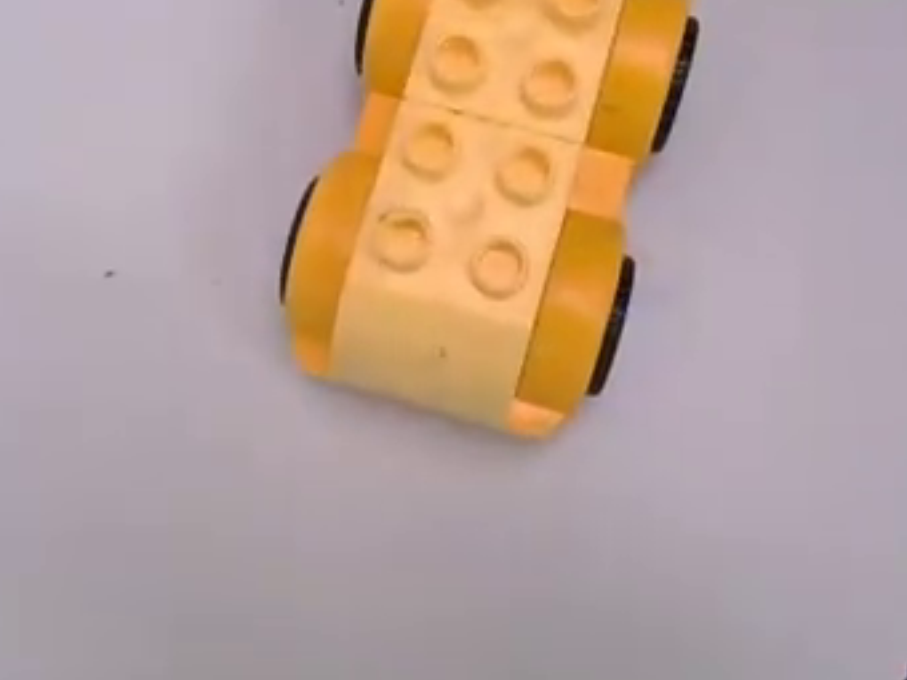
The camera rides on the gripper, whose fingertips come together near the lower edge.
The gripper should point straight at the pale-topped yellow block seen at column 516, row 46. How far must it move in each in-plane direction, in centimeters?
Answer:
1.8 cm right, then 3.1 cm up
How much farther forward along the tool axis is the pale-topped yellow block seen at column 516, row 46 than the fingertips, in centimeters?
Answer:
10.6 cm
